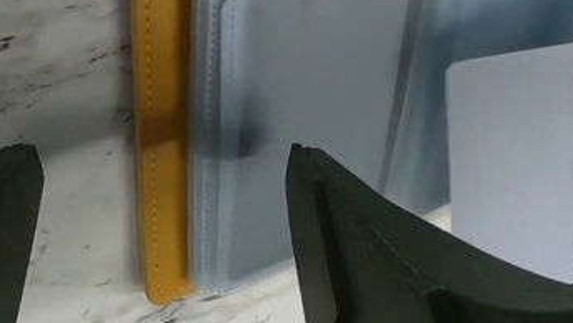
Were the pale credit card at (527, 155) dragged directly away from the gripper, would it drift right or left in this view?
right
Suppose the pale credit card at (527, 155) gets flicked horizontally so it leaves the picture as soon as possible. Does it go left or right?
right
